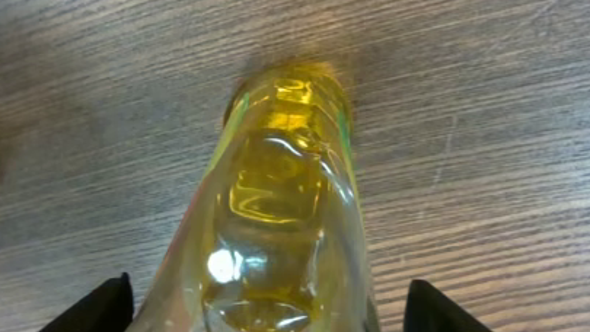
<question>How far away does the surface at (139, 232) sit from the point where this was shot in inches? Number only.</question>
<answer>7.9</answer>
<question>how much further back is the surface at (67, 296) compared to the surface at (417, 83)
Answer in inches. Number only.</question>
<answer>2.1</answer>
<question>Find the depth of the surface at (468, 185). Answer in inches. Number only.</question>
<answer>7.2</answer>
<question>Guess how far the surface at (338, 93) is from the lens. Answer in inches. Number only.</question>
<answer>6.5</answer>
<question>Determine whether the surface at (443, 37) is located at a distance greater than 3 inches from the camera. Reply YES or NO.</question>
<answer>YES</answer>
<question>How far back from the lens is the surface at (41, 319) in inches? Number only.</question>
<answer>9.0</answer>
<question>Work out how far the surface at (468, 185) is from the surface at (139, 232). Answer in inches. Number only.</question>
<answer>5.3</answer>
